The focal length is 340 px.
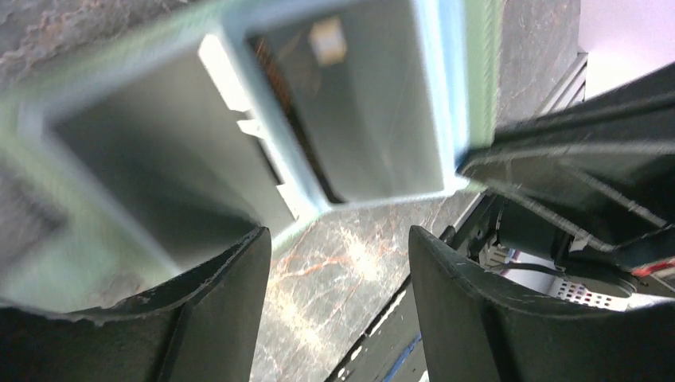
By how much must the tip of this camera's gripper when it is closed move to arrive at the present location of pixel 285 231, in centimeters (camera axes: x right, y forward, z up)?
(-2.7, 2.7, -0.2)

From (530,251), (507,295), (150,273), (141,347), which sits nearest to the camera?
(141,347)

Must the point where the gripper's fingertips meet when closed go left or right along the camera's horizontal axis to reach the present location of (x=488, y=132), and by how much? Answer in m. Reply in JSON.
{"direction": "right", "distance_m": 0.058}

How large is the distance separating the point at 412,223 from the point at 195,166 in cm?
16.9

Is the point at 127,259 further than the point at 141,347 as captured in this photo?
Yes

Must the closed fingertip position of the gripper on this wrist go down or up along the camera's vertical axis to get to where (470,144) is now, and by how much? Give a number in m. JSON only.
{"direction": "up", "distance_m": 0.038}

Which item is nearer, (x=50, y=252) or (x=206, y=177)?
(x=50, y=252)

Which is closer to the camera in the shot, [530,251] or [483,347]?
[483,347]

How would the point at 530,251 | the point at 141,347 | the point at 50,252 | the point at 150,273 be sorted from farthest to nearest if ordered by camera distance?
1. the point at 530,251
2. the point at 150,273
3. the point at 50,252
4. the point at 141,347

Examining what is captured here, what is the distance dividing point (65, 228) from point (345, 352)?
18.6 cm

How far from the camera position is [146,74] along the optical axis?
11.8cm

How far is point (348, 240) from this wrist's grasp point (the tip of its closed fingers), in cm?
6.5

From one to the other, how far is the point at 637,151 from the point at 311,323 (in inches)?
6.92

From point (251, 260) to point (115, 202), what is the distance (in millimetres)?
53

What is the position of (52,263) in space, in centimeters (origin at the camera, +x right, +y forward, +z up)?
(-9.5, 11.2, -2.3)

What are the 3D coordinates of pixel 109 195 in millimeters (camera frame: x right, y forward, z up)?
(-81, 119, -1)

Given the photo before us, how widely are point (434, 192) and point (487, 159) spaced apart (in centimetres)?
2.4

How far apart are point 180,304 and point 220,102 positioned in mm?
89

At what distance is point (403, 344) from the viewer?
290 mm

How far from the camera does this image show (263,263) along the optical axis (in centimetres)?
13.3

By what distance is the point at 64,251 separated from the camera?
113 millimetres

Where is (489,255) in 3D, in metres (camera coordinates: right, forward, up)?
(0.151, 0.353, -0.065)

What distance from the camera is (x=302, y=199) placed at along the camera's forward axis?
0.175 metres

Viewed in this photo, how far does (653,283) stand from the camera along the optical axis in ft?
0.818

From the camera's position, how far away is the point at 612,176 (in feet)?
0.438

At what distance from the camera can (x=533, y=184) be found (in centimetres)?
14.1

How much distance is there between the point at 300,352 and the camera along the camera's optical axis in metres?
0.205
